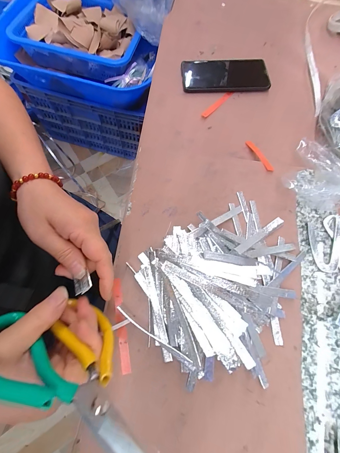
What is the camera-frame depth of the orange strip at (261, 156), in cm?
34.7
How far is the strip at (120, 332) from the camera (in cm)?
25.2
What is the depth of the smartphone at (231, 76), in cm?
41.5
